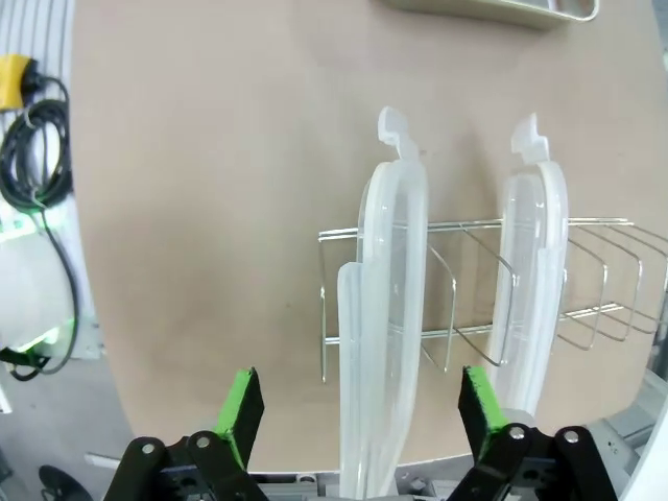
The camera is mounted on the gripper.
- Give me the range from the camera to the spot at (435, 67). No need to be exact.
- 26 centimetres.
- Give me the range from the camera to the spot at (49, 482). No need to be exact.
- 148 centimetres.
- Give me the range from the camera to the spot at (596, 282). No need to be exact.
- 30 centimetres.
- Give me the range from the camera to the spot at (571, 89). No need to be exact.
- 26 centimetres.
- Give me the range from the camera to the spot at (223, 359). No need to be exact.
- 31 centimetres.
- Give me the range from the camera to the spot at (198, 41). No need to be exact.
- 25 centimetres.
